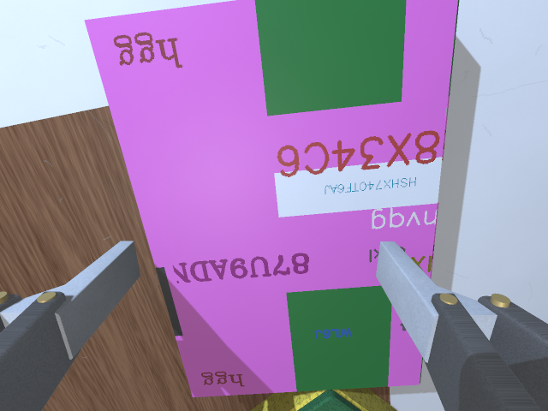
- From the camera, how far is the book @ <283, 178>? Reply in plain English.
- The book @ <283, 178> appears at a camera distance of 116 mm.
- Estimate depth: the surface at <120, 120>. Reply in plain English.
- Along the camera's viewing axis, the surface at <120, 120> is 110 mm out.
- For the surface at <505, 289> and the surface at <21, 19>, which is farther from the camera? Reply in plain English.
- Given the surface at <505, 289> and the surface at <21, 19>, the farther one from the lens is the surface at <505, 289>.
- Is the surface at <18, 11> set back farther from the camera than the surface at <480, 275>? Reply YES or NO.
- NO.
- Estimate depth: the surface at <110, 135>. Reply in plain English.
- Seen from the camera, the surface at <110, 135> lies at a depth of 137 mm.
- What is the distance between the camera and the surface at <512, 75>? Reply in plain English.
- The picture puts the surface at <512, 75> at a depth of 125 mm.
